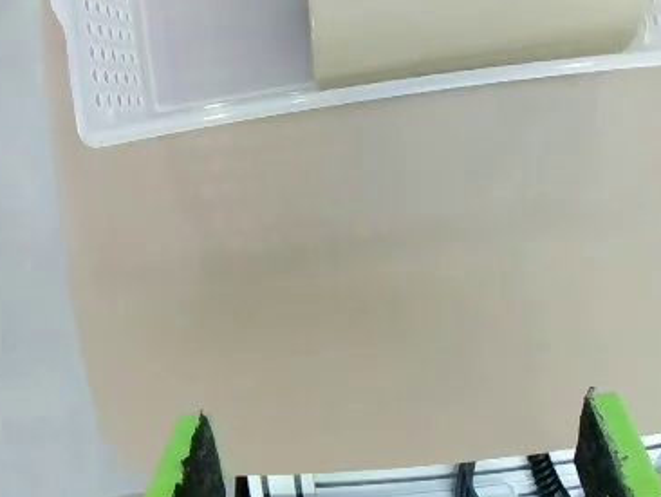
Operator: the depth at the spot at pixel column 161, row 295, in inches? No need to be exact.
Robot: About 15 in.
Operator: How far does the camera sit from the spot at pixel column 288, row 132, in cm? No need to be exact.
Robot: 36 cm, roughly.
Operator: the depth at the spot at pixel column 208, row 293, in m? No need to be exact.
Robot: Somewhere near 0.38 m.
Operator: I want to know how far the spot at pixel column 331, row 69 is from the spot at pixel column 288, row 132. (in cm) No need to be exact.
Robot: The distance is about 9 cm.
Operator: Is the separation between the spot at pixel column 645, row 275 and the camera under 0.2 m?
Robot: no
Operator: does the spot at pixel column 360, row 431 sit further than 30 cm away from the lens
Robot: yes
